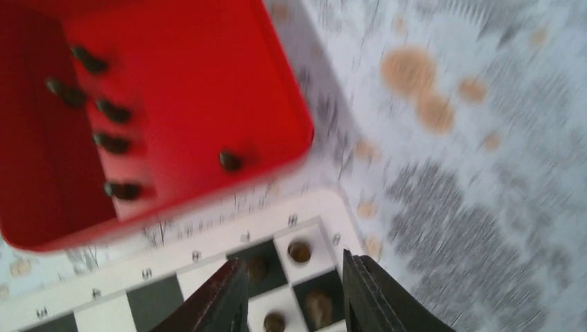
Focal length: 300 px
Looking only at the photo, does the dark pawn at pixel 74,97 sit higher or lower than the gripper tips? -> Higher
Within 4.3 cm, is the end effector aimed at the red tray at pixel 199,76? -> No
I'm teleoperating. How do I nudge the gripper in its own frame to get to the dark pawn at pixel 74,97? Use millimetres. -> Left: 172 mm, then up: 25 mm, then forward: 146 mm
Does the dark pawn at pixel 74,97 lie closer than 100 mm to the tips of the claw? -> No
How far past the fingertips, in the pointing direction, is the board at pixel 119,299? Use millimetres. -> ~74 mm
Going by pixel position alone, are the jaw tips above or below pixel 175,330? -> Above
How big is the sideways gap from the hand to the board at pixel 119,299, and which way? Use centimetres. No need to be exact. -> Left: 13 cm
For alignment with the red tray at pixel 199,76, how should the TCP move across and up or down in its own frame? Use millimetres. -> Left: 83 mm, then up: 37 mm
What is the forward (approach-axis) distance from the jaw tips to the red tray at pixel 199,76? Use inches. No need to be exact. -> ~7 in
